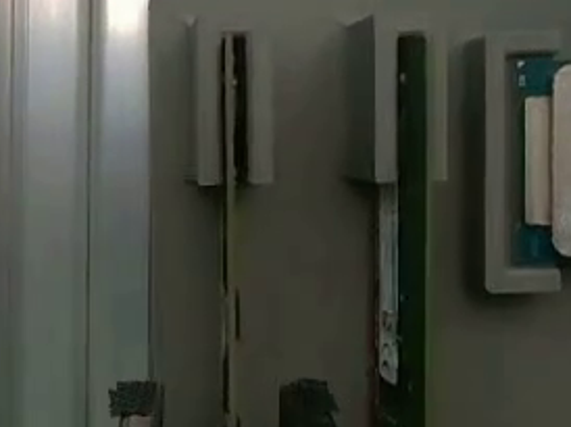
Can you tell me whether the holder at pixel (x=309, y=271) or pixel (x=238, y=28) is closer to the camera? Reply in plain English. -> Between pixel (x=238, y=28) and the holder at pixel (x=309, y=271), the nearer to the camera turns out to be pixel (x=238, y=28).
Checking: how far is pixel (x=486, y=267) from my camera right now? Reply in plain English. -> The distance from the camera to pixel (x=486, y=267) is 19 cm.
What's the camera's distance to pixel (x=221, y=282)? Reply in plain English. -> Pixel (x=221, y=282) appears at a camera distance of 19 cm.
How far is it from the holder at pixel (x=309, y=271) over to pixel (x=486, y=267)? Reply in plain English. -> A string stretched from the holder at pixel (x=309, y=271) to pixel (x=486, y=267) would measure 4 cm.
